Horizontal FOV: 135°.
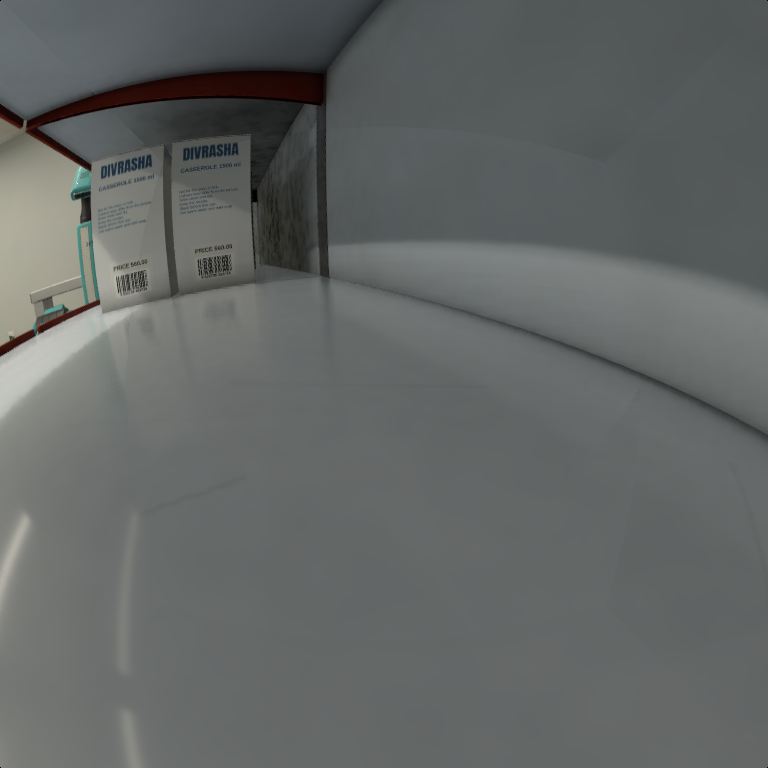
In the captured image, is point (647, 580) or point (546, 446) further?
point (546, 446)

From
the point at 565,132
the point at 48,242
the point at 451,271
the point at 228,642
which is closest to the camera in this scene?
the point at 228,642

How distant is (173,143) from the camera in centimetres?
31.5

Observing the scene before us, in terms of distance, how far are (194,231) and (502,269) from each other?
0.437m

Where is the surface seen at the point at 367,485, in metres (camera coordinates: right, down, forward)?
(-0.003, 0.020, 0.062)

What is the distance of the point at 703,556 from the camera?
0.033 m

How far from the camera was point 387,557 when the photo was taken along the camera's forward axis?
0.046 m

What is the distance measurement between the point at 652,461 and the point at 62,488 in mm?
148

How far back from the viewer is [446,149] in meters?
0.184

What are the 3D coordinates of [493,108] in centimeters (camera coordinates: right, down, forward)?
(6.5, -16.2, 13.7)

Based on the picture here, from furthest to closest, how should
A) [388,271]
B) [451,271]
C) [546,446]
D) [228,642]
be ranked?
1. [388,271]
2. [451,271]
3. [546,446]
4. [228,642]

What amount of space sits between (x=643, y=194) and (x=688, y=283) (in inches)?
1.59

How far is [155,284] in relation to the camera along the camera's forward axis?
0.389 meters

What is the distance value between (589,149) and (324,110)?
1.405 ft

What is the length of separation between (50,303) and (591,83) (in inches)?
69.03

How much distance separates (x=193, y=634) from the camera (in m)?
0.030

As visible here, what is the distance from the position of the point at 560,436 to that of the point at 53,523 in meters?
0.124

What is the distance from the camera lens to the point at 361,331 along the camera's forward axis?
0.168 metres

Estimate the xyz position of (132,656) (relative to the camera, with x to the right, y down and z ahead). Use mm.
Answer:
(-34, 37, 24)

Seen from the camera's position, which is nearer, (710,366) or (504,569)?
(504,569)

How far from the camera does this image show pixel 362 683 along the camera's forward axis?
0.089 feet

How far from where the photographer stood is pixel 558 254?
0.448ft

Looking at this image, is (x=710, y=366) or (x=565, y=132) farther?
(x=565, y=132)
